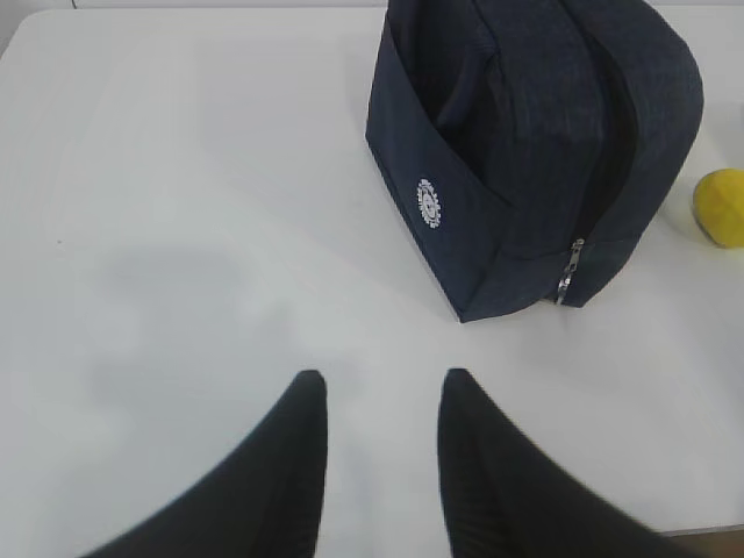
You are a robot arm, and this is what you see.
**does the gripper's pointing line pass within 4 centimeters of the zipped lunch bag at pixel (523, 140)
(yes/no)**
no

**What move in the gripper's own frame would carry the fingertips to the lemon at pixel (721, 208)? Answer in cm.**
right 24.2 centimeters; down 3.4 centimeters; forward 29.6 centimeters

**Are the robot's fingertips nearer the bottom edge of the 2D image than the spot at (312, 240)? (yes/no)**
yes

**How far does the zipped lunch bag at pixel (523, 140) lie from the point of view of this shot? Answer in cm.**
25.9 centimeters

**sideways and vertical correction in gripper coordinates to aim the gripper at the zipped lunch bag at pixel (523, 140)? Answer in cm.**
right 6.4 centimeters; up 3.4 centimeters

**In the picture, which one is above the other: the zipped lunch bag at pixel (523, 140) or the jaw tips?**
the zipped lunch bag at pixel (523, 140)

